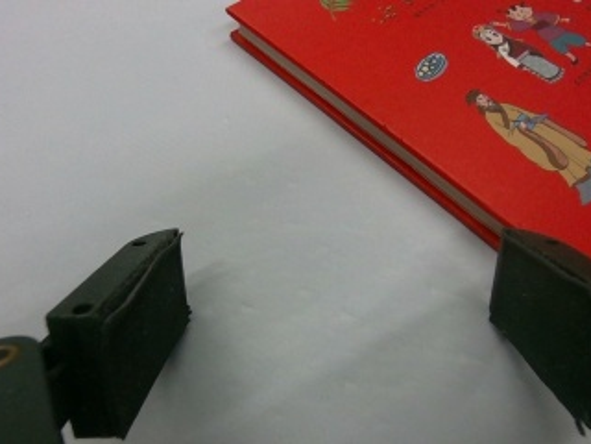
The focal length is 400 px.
(1) Find the distance between the spot at pixel [458, 184] and the camera. [mm]
Solution: Its depth is about 105 millimeters.
(2) What's the range from the camera to the spot at pixel [348, 308] in mm?
Solution: It's 101 millimeters away.
(3) the spot at pixel [268, 369] vs the spot at pixel [272, 160], which is further away
Solution: The spot at pixel [272, 160] lies farther out.
